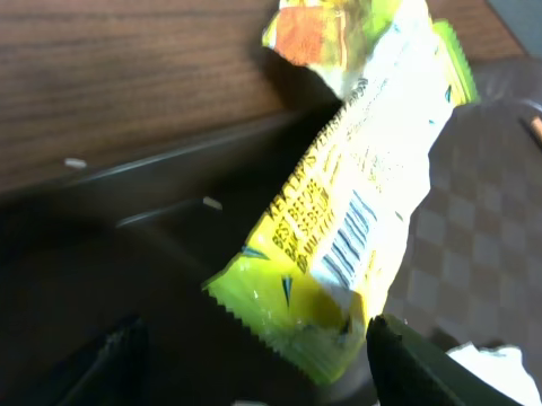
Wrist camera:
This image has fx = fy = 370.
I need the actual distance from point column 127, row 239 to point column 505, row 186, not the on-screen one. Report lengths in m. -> 0.15 m
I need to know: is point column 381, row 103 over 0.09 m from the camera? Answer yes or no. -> Yes
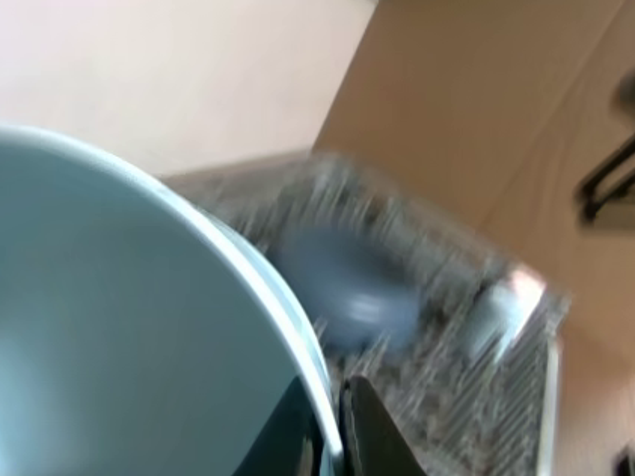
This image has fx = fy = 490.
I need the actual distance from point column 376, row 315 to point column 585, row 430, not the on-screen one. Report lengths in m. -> 0.41 m
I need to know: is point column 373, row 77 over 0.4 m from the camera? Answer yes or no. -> Yes
